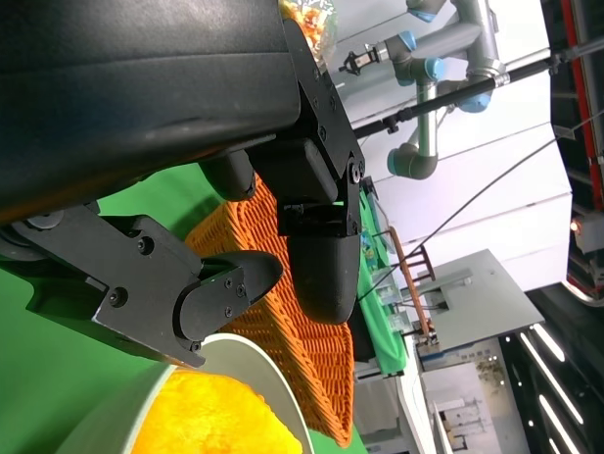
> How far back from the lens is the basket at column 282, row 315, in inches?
13.4 in
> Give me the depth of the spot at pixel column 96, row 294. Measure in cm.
7.9 cm
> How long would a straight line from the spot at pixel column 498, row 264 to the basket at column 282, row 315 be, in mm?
1507 mm
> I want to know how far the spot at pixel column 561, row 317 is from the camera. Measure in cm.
461.6 cm
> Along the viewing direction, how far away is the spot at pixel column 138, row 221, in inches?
3.5 in
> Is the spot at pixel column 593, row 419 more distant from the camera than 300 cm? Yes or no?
yes
